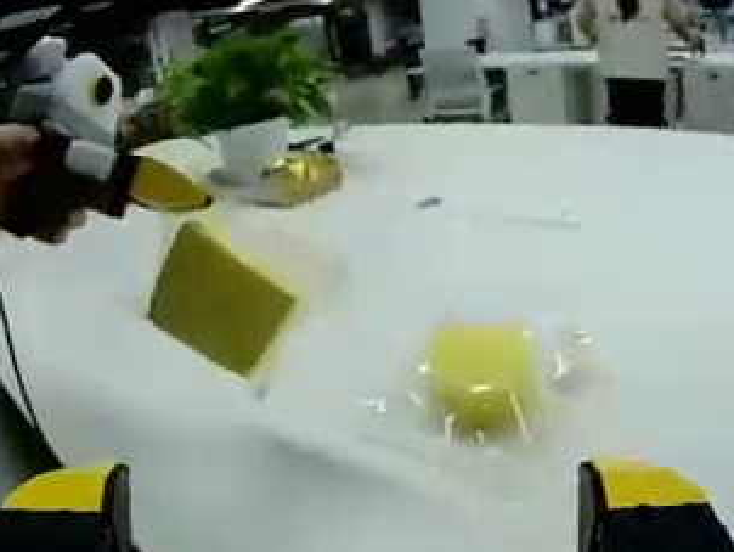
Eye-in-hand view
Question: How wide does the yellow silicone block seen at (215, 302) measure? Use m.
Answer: 0.082

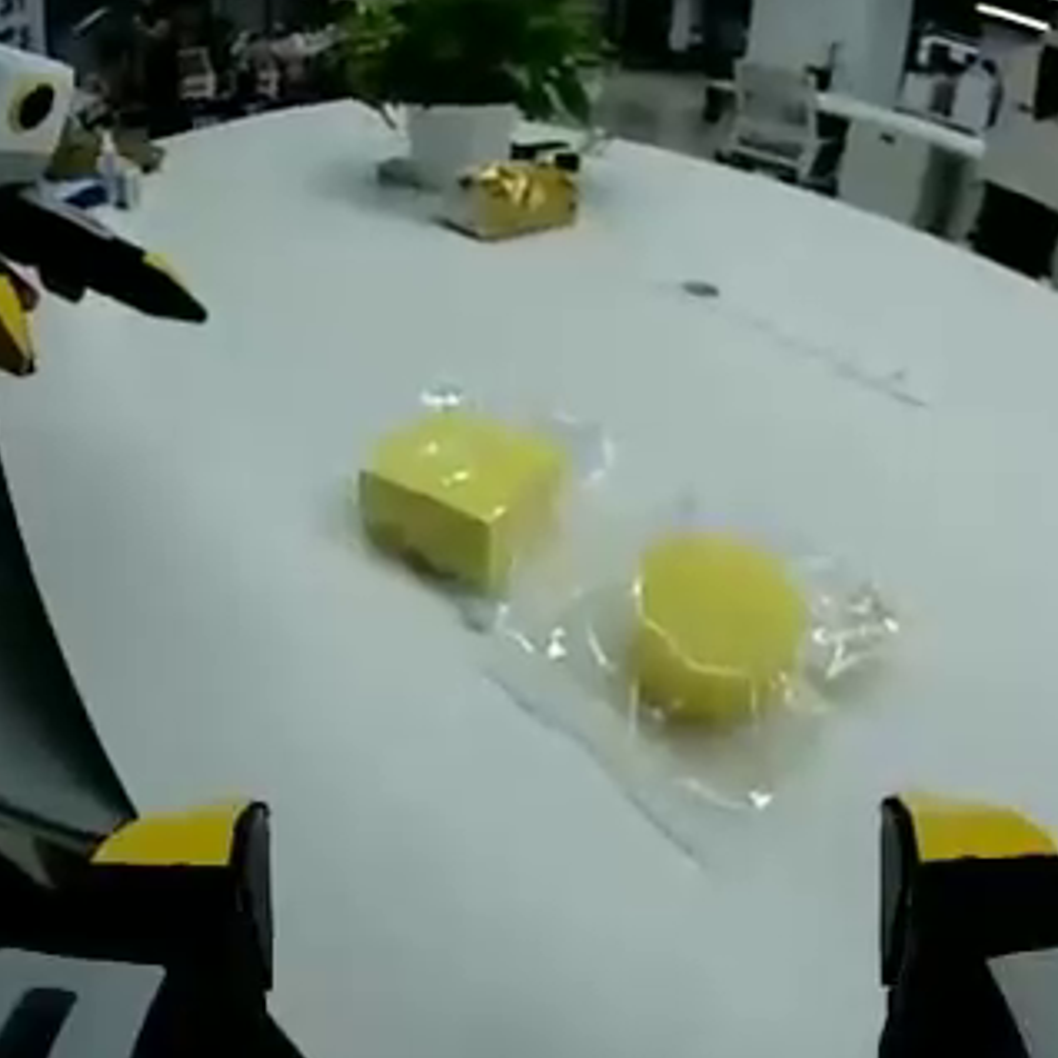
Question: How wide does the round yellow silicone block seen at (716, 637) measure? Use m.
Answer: 0.069

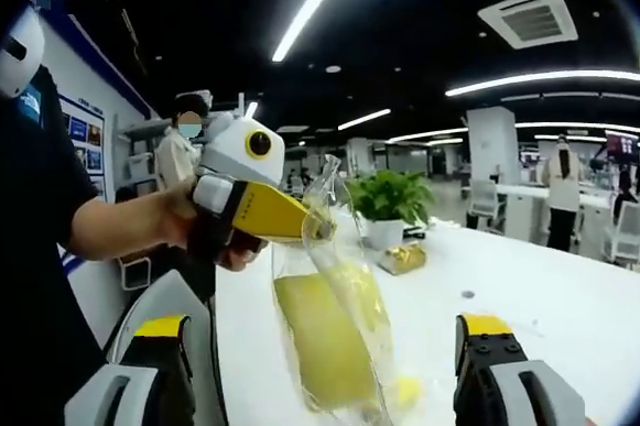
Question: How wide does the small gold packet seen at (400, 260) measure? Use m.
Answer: 0.084

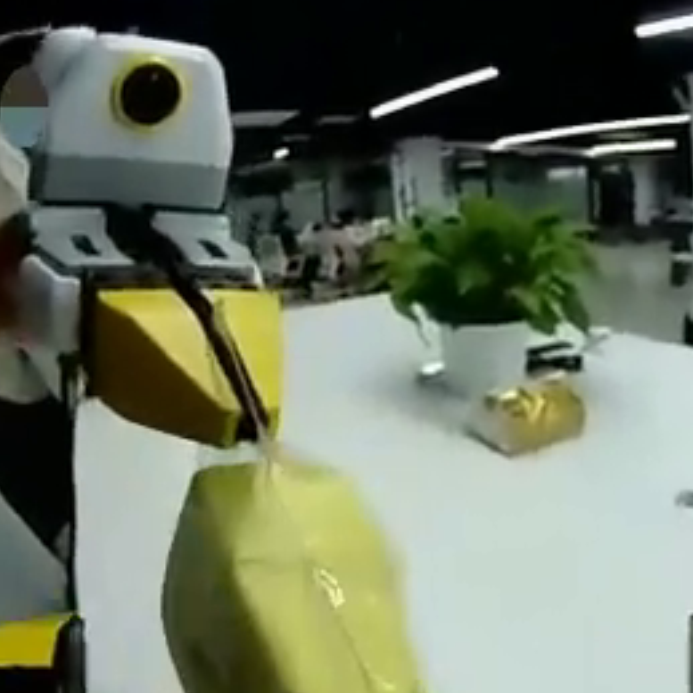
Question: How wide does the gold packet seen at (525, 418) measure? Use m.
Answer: 0.086

